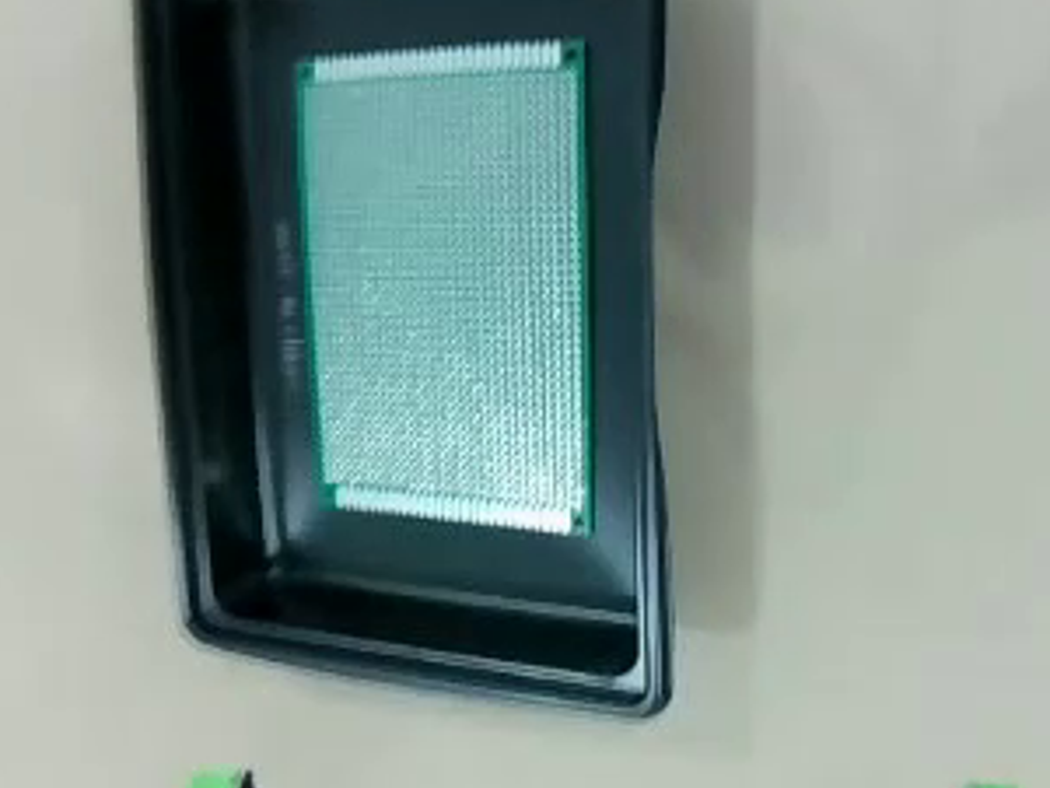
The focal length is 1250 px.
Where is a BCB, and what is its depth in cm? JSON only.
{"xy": [446, 292], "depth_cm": 31.0}
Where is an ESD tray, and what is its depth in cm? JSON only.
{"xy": [204, 292], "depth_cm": 31.5}
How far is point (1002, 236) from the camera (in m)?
0.26
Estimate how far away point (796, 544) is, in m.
0.29
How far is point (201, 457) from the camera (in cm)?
32.1
